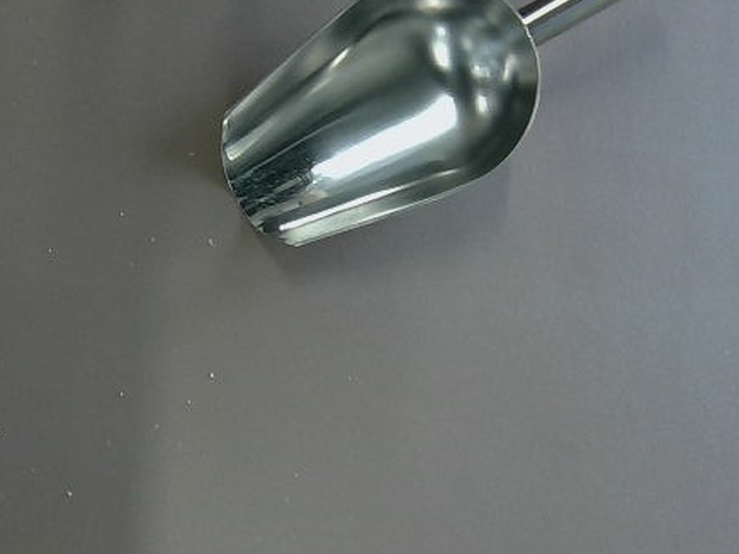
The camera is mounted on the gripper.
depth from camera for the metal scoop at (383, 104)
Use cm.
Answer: 35.8cm.
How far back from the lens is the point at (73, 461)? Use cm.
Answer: 35.6cm.
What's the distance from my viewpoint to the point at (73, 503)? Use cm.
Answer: 35.5cm.
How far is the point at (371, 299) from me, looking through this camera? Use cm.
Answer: 37.9cm.
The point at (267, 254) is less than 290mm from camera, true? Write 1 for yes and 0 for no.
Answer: 0
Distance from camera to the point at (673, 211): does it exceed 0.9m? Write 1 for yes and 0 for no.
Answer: 0
